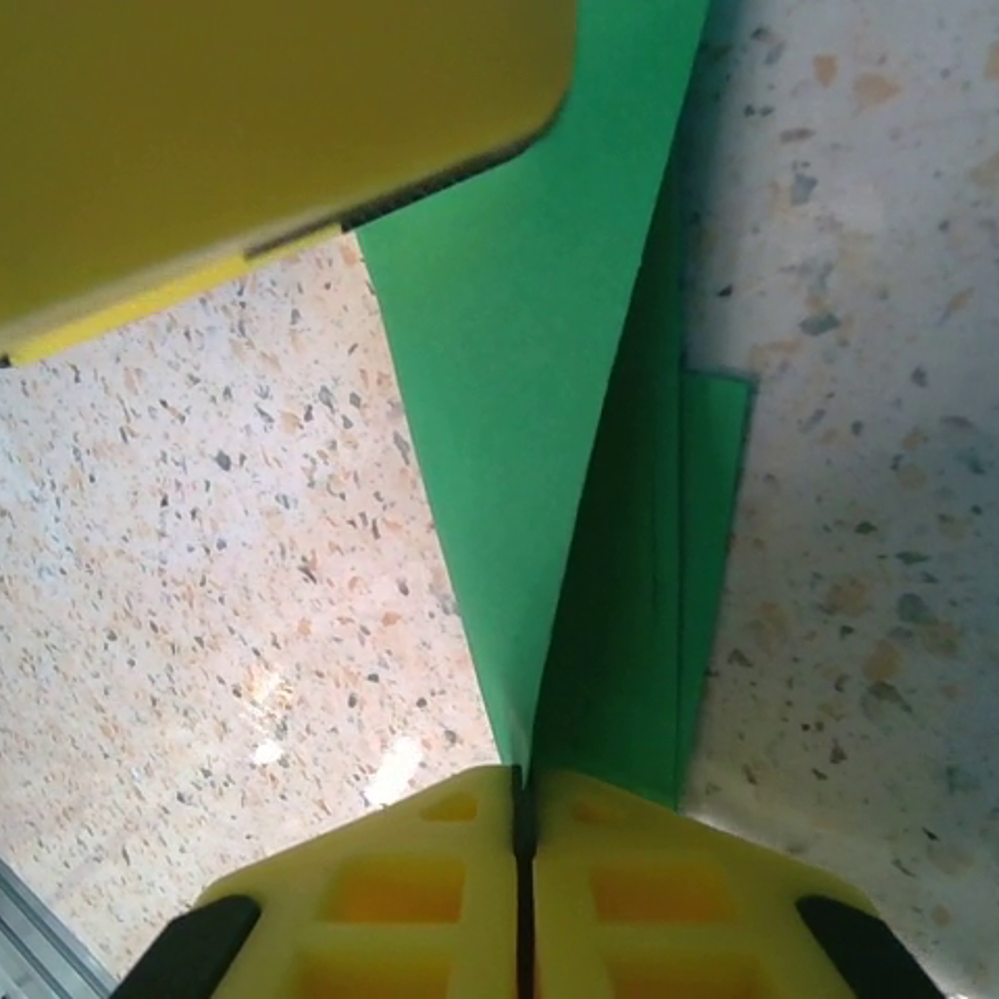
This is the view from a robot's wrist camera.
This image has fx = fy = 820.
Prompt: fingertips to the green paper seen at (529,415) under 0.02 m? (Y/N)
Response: N

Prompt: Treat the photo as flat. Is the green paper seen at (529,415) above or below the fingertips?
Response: above

